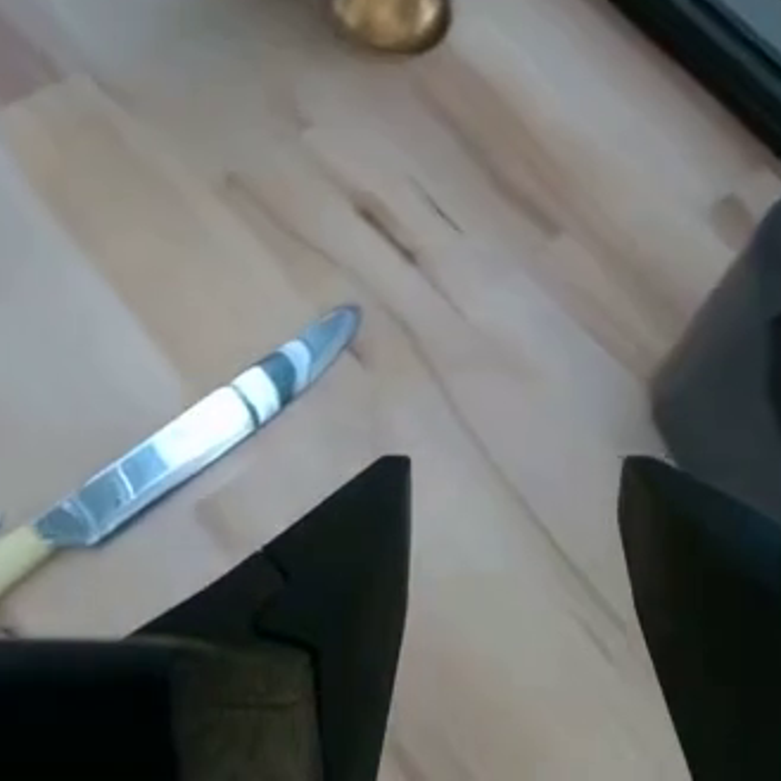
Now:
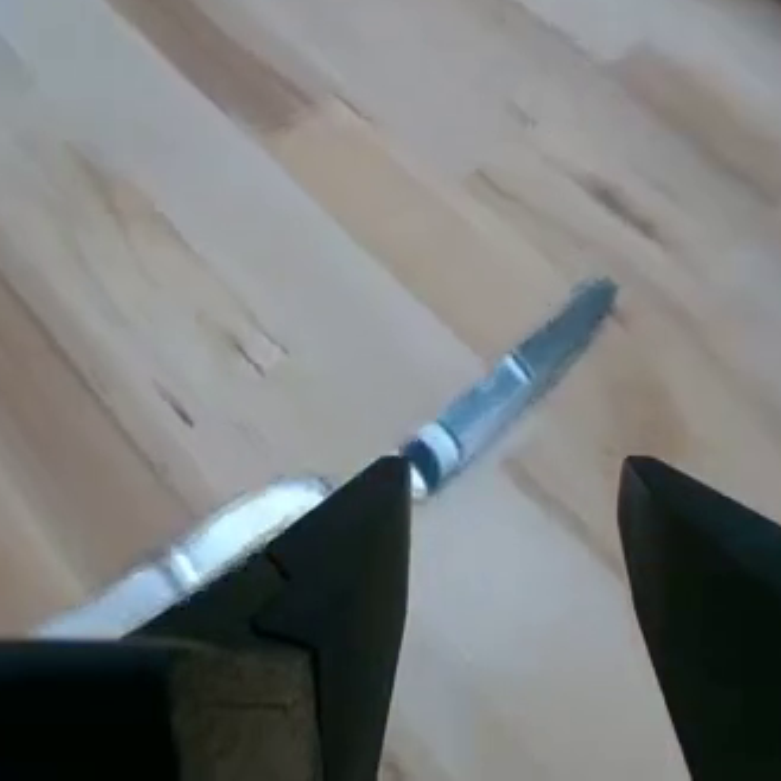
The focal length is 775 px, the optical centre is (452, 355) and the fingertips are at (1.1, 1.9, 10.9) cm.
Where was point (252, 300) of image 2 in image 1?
out of view
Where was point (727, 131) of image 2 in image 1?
[518, 153]
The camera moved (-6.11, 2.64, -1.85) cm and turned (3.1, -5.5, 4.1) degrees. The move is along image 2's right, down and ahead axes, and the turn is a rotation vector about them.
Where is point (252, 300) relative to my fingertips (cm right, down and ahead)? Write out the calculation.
Same point in image 1: out of view, so can't triangulate
Depth by eye ≈ 25.7 cm
Right of the camera = (x - centre x) × depth / focal length = (252 - 452) × 25.7 / 775 = -6.6 cm
Down from the camera = (y - centre y) × depth / focal length = (300 - 355) × 25.7 / 775 = -1.8 cm
From the fingertips = (right, down, depth) - fingertips = (-6.6, -1.8, 25.7) - (1.1, 1.9, 10.9) = (-7.7, -3.7, 14.8) cm
If I closed now, would that point be between the fingertips? no
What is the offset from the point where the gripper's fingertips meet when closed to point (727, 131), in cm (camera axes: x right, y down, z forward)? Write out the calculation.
Same point in image 1: (518, 153)
Lens distortion: small
Corrected for the turn = (518, 153) rotated by (-3.1, 5.5, -4.1) degrees = (579, 188)
Parallax in x = 579 - 727 = -148 px
Pixels from centre = 579 - 452 = 127 px
Depth = (focal length × move right - pixels from centre × move ahead) / parallax = (775 × (-6.11) - 127 × (-1.85)) / (-148) = (-4735.25 - (-234.95)) / (-148) = -4500.3 / (-148) = 30.4 cm
Right of the camera = (x - centre x) × depth / focal length = (727 - 452) × 30.4 / 775 = 10.8 cm
Down from the camera = (y - centre y) × depth / focal length = (131 - 355) × 30.4 / 775 = -8.8 cm
From the fingertips = (right, down, depth) - fingertips = (10.8, -8.8, 30.4) - (1.1, 1.9, 10.9) = (9.7, -10.7, 19.5) cm
If I closed now, would that point be between the fingertips? no
